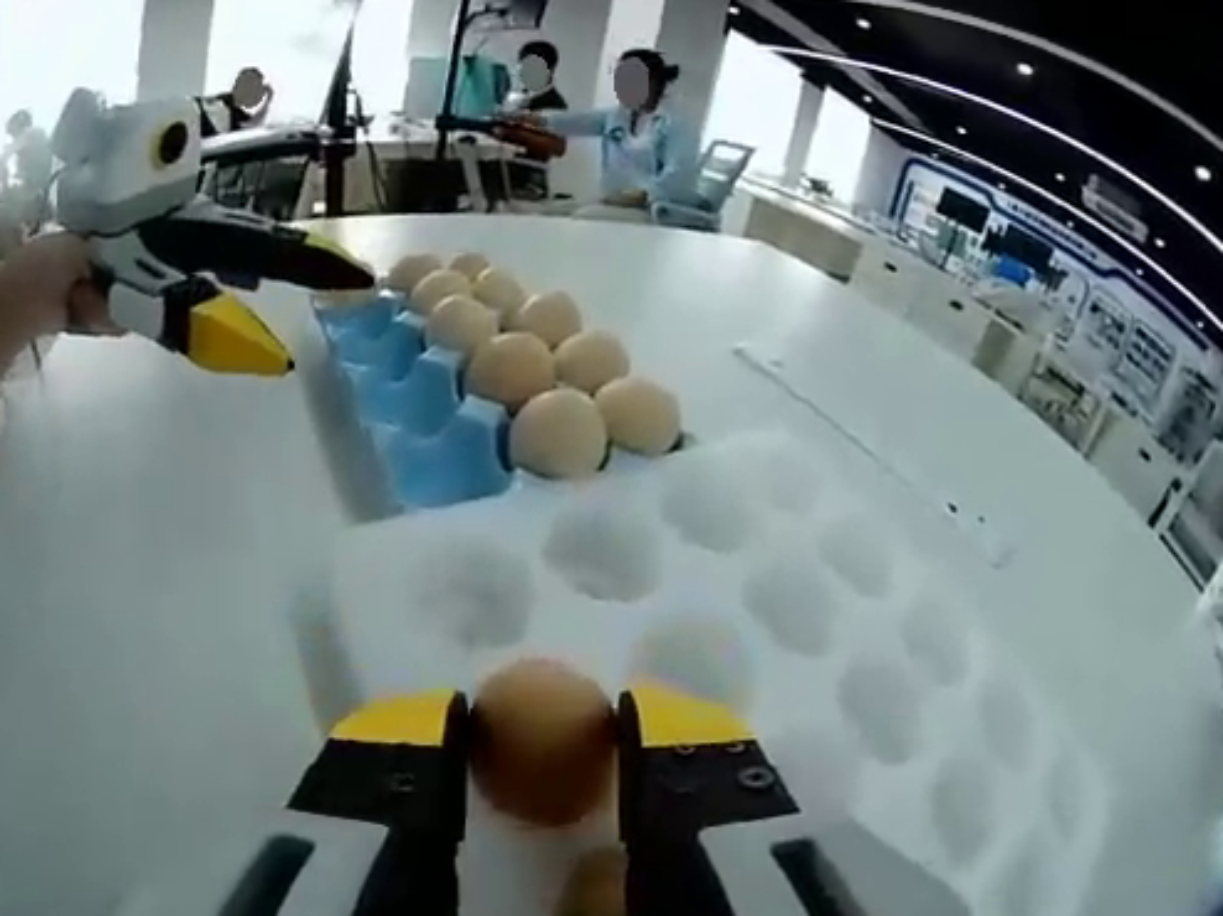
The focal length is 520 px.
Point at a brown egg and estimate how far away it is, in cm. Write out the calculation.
Pixel: (513, 367)
Edge pixels: (472, 393), (546, 348)
Size in the image = sqrt((546 - 472)^2 + (393 - 348)^2) = 87 px
Physical size ≈ 4.1 cm
Distance from the camera = focal length * physical size / size in the image = 520 * 4.1 / 87 = 24.5 cm
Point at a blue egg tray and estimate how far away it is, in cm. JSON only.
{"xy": [436, 441], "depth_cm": 22.2}
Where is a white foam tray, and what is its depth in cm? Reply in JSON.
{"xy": [734, 573], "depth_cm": 18.1}
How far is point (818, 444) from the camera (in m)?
0.34
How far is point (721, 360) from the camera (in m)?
0.42
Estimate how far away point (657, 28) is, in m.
3.10
